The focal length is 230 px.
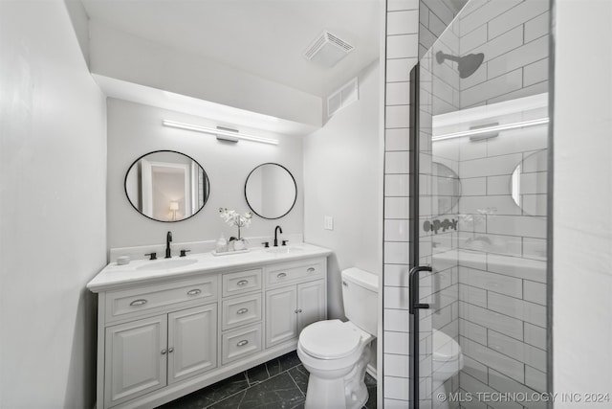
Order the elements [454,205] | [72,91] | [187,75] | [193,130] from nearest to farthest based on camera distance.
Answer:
[454,205] → [72,91] → [187,75] → [193,130]

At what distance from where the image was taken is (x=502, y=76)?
0.63 m

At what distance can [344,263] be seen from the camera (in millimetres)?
1986

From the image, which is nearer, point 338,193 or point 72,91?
point 72,91

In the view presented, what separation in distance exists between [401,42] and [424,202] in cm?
74

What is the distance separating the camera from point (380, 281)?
1.09m

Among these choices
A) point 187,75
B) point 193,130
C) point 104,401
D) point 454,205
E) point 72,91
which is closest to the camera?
point 454,205

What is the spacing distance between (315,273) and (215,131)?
5.17ft

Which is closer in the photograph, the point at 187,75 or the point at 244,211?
the point at 187,75

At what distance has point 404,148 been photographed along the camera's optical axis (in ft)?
3.46

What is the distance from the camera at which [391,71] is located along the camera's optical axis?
1064 mm

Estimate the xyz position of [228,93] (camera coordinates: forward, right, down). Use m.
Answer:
(1.82, -0.62, -0.88)

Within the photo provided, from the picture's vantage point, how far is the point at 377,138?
5.56 ft

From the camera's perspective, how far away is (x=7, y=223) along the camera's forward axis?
61cm

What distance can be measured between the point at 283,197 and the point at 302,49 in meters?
1.37

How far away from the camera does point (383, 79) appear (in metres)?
1.08

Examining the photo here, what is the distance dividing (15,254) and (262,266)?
1306mm

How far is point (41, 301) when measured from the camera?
2.55ft

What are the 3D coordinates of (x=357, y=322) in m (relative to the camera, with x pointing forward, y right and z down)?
(1.63, 0.37, 0.84)

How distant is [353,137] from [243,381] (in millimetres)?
2041

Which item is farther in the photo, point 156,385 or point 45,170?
point 156,385

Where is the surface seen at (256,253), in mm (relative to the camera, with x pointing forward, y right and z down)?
(2066, -444, 440)

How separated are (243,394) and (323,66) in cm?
245
